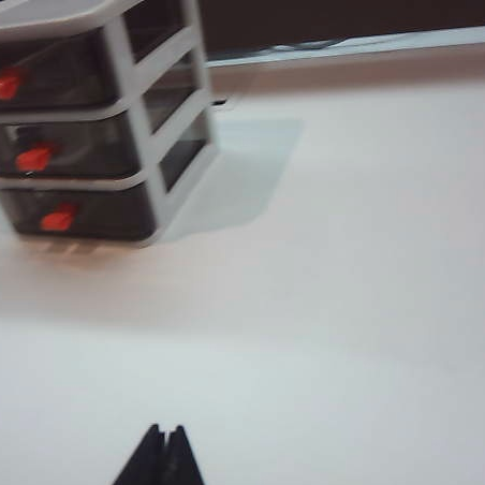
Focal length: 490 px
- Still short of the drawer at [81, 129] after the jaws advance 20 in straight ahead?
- no
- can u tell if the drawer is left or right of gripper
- left
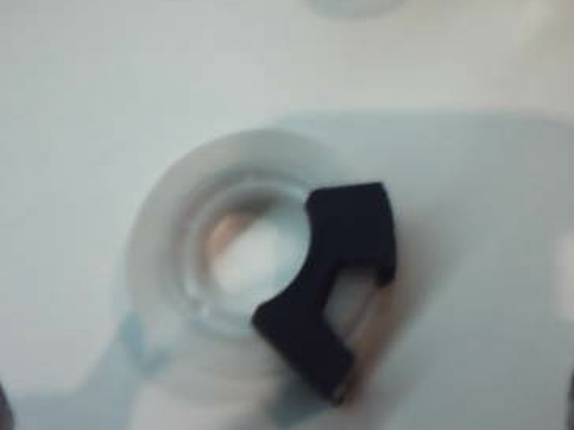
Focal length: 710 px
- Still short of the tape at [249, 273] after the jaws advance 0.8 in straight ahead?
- yes
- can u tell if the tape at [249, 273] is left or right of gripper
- left
